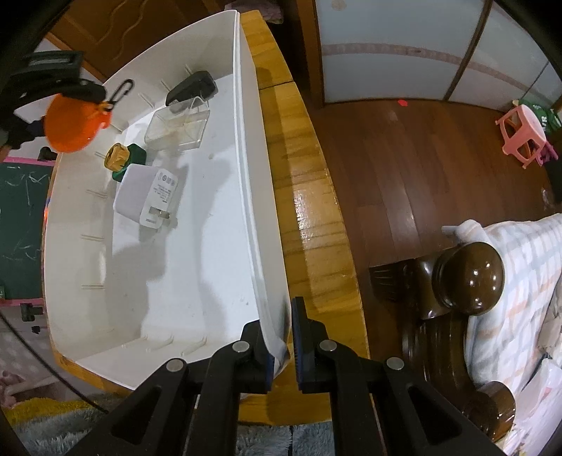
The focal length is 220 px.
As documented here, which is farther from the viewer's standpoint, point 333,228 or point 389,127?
point 389,127

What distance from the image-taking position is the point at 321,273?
0.151 metres

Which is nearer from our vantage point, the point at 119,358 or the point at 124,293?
the point at 119,358

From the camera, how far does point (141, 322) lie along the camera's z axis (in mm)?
176

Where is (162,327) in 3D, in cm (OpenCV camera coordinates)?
(-11.5, 7.5, 17.1)

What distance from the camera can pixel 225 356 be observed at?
71 mm

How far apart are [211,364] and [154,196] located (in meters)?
0.155

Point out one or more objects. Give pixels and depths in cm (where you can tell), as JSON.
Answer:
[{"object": "white adapter", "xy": [148, 196], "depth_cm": 15.4}, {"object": "bin", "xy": [246, 147], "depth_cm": 8.2}, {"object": "case", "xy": [72, 125]}, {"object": "clear plastic box", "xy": [177, 128]}, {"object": "yellow cap", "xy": [123, 160], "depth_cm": 16.6}]

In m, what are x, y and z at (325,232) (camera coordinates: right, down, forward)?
(0.029, -0.011, 0.153)

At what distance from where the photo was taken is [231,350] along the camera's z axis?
75 mm

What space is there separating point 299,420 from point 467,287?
0.270 m

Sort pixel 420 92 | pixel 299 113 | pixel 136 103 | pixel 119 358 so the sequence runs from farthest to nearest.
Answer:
pixel 420 92 → pixel 136 103 → pixel 299 113 → pixel 119 358

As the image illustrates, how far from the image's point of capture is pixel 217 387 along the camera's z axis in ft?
0.183

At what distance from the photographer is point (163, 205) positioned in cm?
17.4

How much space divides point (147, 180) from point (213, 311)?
127 mm

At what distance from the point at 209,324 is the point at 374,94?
1146 millimetres

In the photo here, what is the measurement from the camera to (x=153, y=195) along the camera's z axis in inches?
6.29

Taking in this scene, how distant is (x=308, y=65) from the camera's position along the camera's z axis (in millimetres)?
613
